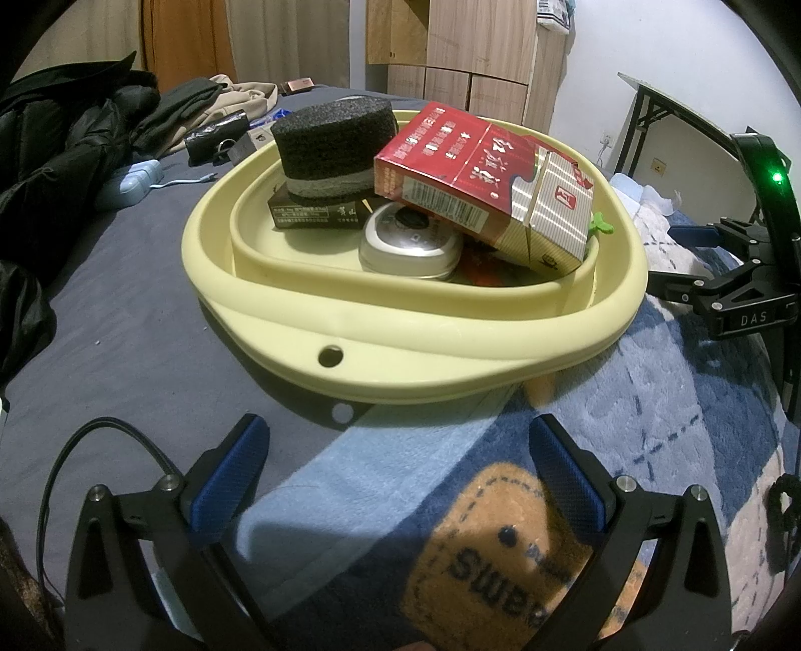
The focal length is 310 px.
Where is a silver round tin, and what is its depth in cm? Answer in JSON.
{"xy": [411, 246], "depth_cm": 12.3}
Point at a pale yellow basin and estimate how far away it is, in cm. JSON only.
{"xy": [400, 345], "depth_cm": 9.0}
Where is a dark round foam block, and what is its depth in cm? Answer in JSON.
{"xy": [332, 142], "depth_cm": 11.9}
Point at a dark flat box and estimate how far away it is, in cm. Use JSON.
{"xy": [315, 213], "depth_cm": 17.1}
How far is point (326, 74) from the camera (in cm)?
130.3
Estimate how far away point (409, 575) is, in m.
0.072
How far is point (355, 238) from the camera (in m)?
0.175
